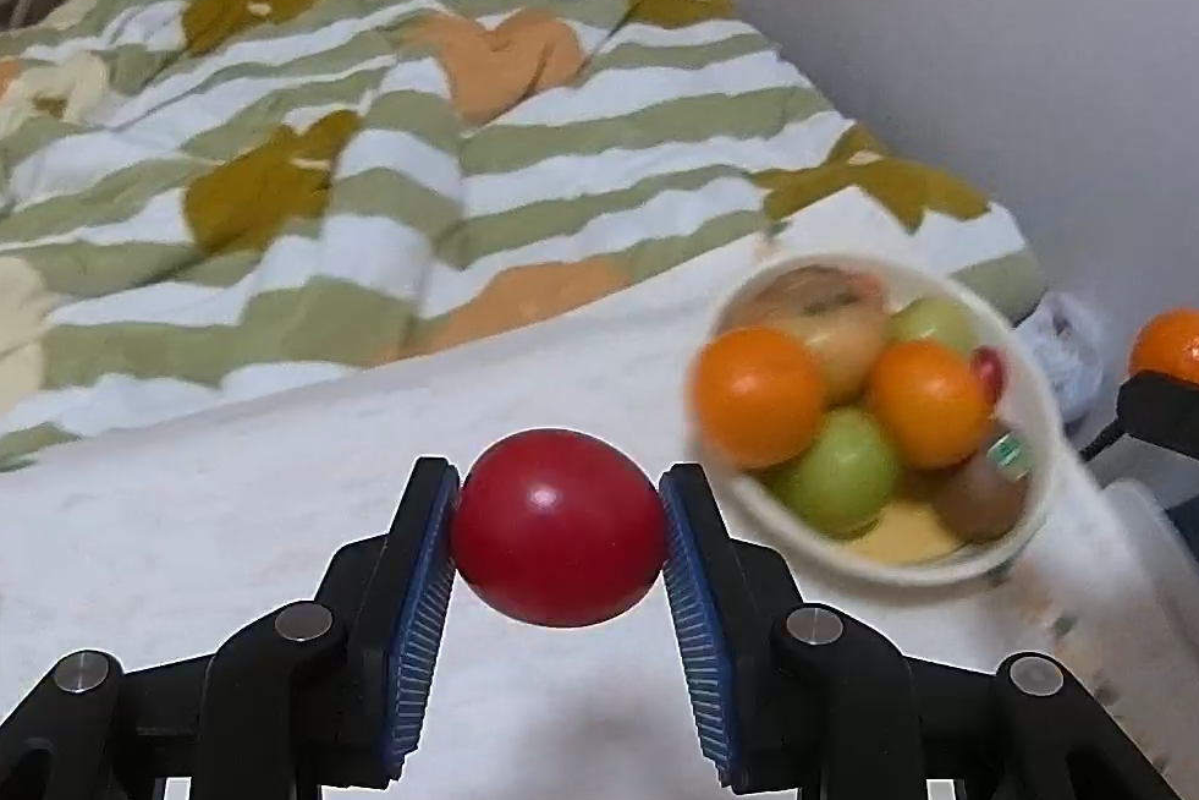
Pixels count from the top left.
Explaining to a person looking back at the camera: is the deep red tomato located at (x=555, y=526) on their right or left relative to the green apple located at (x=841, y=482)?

right

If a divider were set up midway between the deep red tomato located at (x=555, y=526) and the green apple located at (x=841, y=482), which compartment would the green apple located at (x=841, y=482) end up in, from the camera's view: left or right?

right

